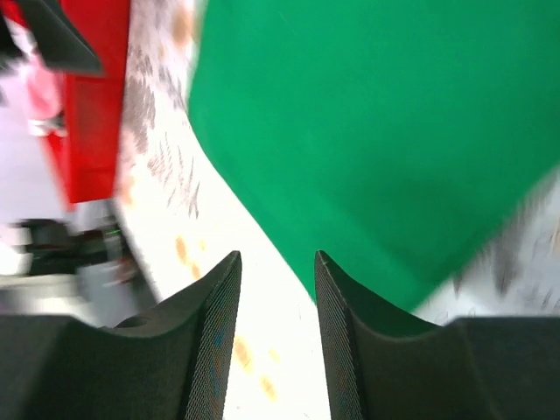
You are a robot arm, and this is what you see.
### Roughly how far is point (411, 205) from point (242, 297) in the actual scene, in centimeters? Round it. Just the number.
19

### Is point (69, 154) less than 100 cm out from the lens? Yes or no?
Yes.

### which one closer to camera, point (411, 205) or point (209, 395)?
point (209, 395)

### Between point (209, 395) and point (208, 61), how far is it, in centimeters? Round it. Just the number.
28

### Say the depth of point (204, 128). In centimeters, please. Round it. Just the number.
32

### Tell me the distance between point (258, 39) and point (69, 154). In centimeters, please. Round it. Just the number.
38

